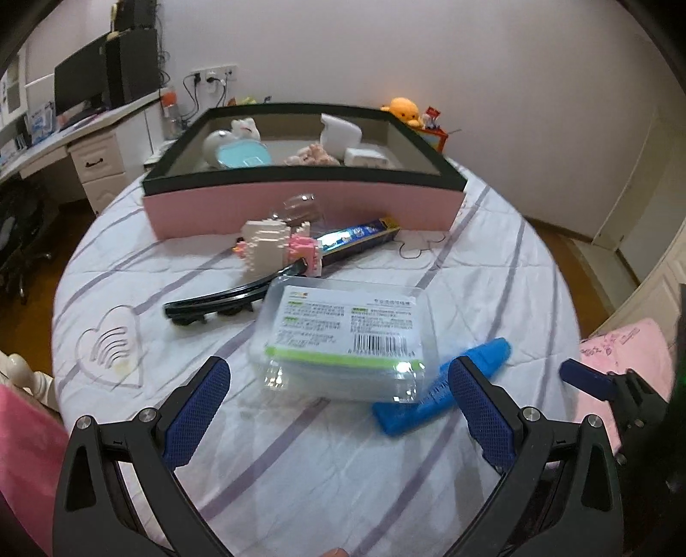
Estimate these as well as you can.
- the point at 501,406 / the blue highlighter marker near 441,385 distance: 7 centimeters.
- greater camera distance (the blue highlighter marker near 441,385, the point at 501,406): The blue highlighter marker near 441,385.
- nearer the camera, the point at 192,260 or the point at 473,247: The point at 192,260.
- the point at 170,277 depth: 17 centimeters.
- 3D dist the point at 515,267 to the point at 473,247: 5 centimeters.
